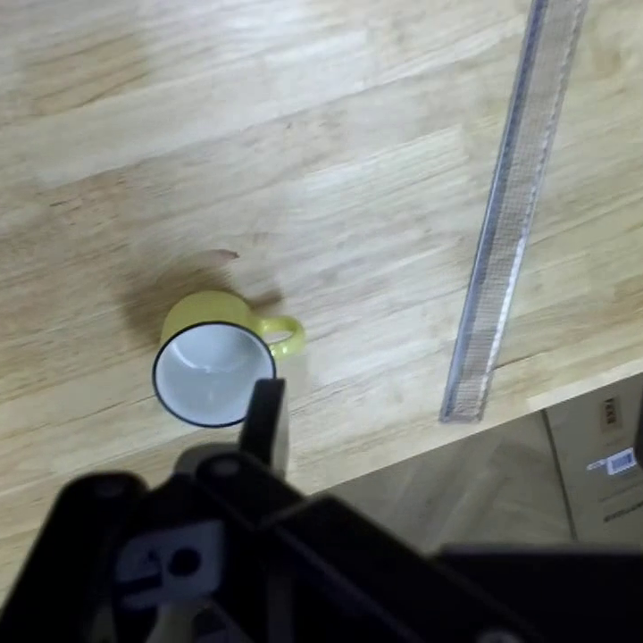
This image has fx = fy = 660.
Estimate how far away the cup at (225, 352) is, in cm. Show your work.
Actual size ≈ 10.8 cm
Opposite edges: (198, 425), (245, 303)
Size in pixels = √((245 − 198)² + (425 − 303)²) = 131 px
Depth = focal length × actual size / size in pixels = 660 × 10.8 / 131 = 54.4 cm
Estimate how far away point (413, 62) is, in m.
0.536
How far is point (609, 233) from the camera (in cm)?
64.3
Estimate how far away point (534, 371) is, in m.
0.693
